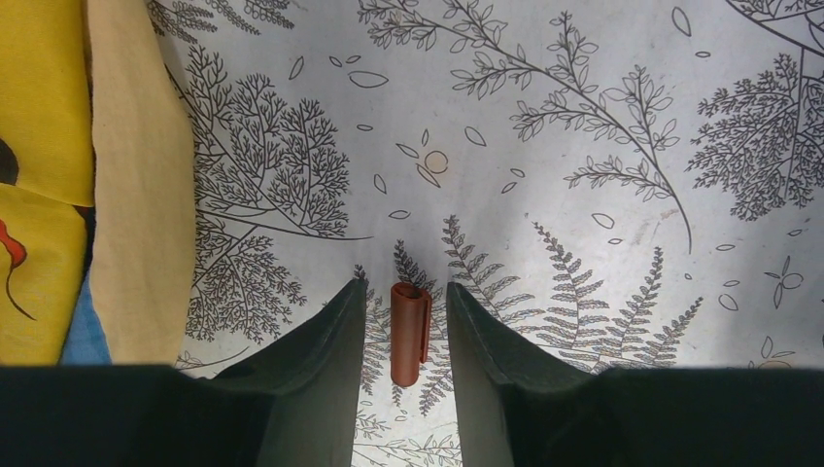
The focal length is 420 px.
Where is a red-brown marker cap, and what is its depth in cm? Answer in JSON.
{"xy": [410, 297], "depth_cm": 14.2}
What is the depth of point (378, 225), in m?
0.14
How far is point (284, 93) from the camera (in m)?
0.12
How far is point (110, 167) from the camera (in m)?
0.11
